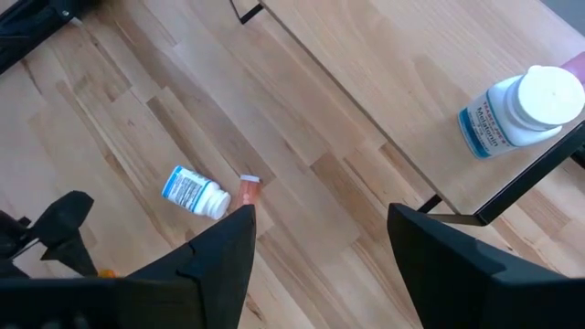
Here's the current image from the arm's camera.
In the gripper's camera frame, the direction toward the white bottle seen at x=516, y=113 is up.
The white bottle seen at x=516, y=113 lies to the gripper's right.
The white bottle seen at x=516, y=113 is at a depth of 194 millimeters.
